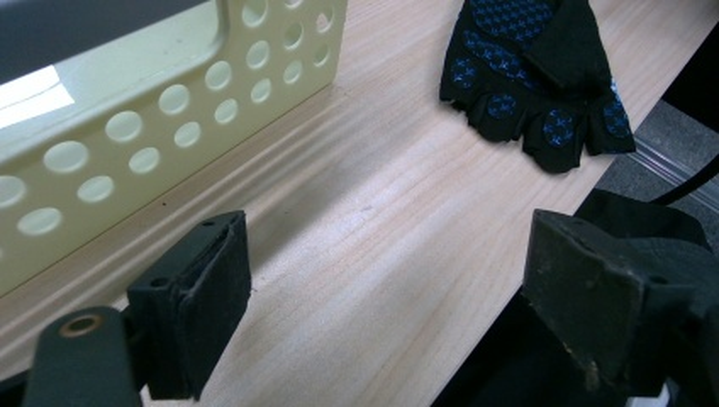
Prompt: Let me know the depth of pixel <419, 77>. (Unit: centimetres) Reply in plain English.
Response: About 18 cm.

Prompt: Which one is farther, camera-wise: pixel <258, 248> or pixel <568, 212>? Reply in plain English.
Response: Pixel <568, 212> lies farther out.

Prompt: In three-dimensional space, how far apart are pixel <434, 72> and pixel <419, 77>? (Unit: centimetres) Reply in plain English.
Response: Looks like 1 cm.

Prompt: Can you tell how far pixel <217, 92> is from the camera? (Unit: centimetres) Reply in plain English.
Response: Depth: 11 cm.

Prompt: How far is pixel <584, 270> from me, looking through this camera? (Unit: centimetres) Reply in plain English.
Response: That's 7 cm.

